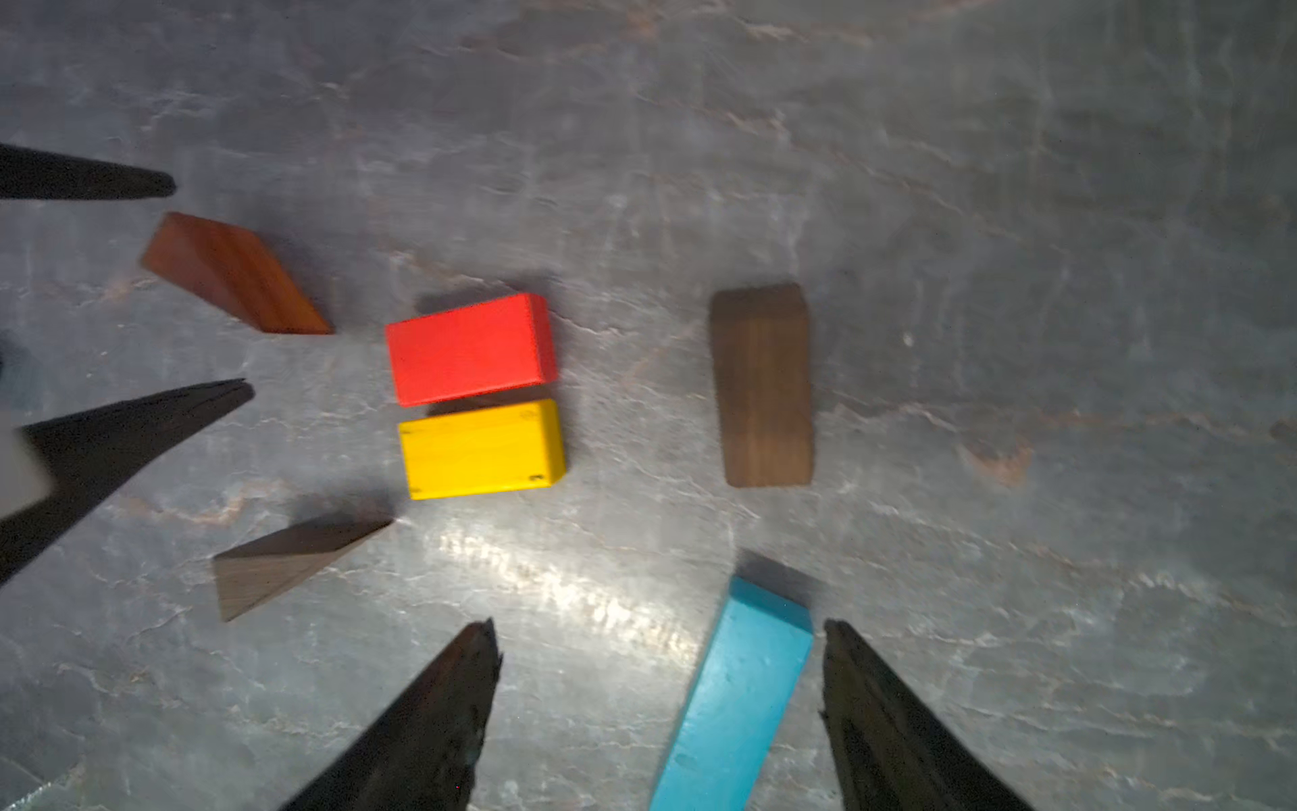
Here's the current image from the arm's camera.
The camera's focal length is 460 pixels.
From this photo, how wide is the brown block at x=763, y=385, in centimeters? About 2.9 centimeters.
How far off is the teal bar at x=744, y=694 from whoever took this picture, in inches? About 6.0 inches.
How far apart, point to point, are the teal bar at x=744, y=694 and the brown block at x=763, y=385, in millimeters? About 96 millimeters.
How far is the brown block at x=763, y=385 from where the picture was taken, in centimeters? About 14.2 centimeters.
